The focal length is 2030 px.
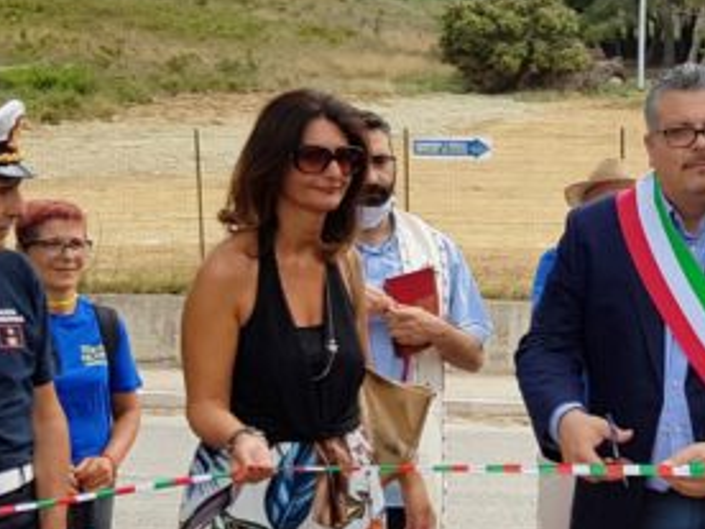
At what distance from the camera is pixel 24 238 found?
652 cm

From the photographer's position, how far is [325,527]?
4.94 metres

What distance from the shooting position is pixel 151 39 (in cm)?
6406

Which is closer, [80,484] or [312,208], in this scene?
[312,208]

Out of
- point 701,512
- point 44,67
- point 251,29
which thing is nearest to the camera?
point 701,512

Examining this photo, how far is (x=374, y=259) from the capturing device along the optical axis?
6.37 metres

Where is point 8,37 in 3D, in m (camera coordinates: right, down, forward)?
(-10.25, -6.81, 62.25)

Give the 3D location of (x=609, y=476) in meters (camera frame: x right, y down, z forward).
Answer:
(0.61, 0.51, 4.81)

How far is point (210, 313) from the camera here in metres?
4.99

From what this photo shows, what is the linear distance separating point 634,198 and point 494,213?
25920 mm

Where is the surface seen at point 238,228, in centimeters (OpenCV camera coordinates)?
(-28, -9, 511)

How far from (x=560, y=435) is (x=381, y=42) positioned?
222 feet

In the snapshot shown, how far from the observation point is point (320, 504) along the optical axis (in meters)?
4.94

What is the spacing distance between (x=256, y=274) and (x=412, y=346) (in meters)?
1.30

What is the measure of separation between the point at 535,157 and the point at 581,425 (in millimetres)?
37262

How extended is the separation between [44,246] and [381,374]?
1.18 metres

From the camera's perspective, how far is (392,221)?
6388 mm

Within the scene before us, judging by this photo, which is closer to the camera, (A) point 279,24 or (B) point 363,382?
(B) point 363,382

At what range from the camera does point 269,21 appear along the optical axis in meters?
71.6

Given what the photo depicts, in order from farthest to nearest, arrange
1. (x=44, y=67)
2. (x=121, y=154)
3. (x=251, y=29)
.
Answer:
(x=251, y=29) > (x=44, y=67) > (x=121, y=154)

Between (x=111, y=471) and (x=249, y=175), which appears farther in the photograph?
(x=111, y=471)

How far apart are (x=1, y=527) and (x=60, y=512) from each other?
16 centimetres

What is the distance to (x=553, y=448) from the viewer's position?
508 centimetres
